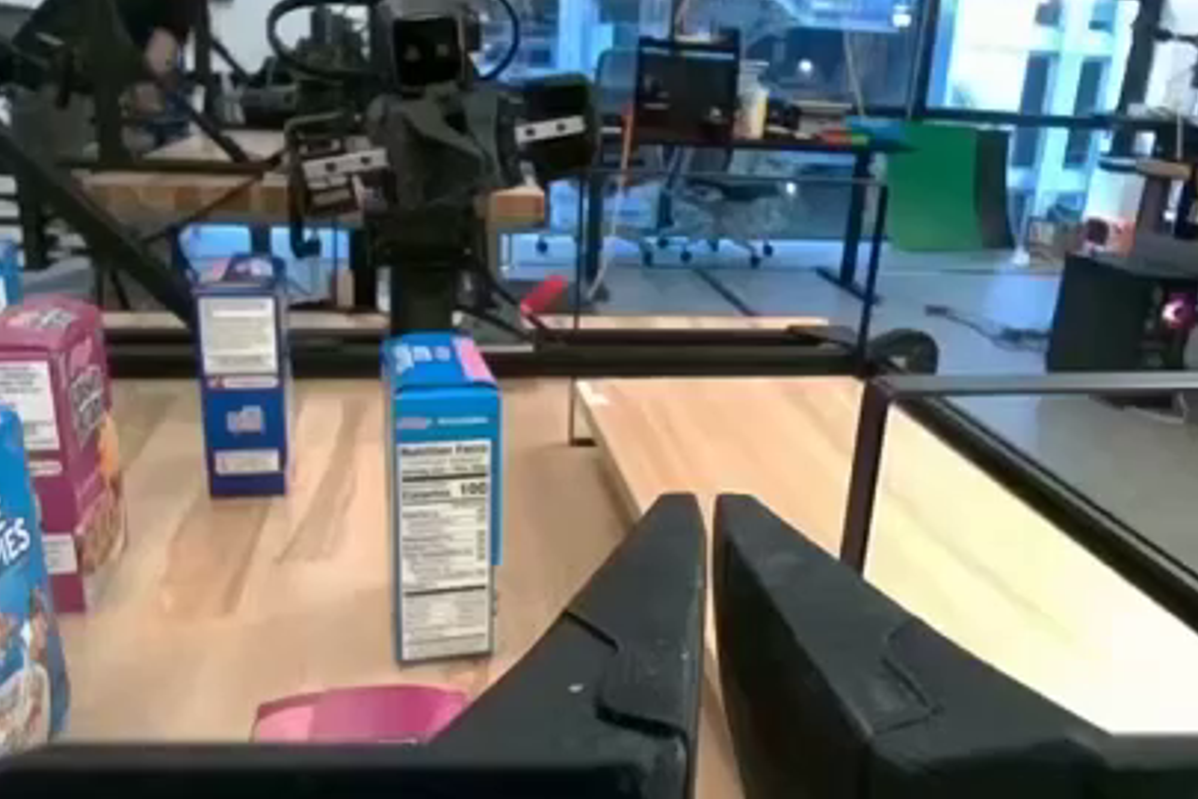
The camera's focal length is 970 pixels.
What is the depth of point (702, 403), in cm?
50.9
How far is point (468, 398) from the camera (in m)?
0.345
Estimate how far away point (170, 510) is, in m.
0.451
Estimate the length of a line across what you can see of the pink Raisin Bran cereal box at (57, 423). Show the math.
Real span ≈ 11.2 cm
Edges: (0, 314), (122, 544)
Apparent span = √((122 - 0)² + (544 - 314)²) = 260 px
